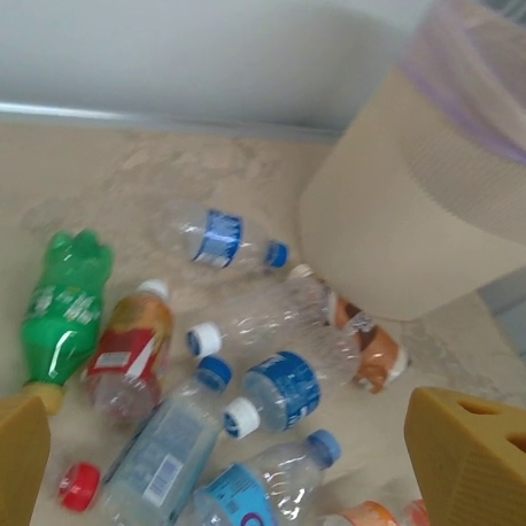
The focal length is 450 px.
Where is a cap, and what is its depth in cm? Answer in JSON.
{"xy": [240, 414], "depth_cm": 38.3}
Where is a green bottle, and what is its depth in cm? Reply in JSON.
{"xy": [67, 302], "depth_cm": 35.8}
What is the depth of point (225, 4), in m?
0.599
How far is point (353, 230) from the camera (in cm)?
50.0
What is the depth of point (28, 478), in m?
0.086
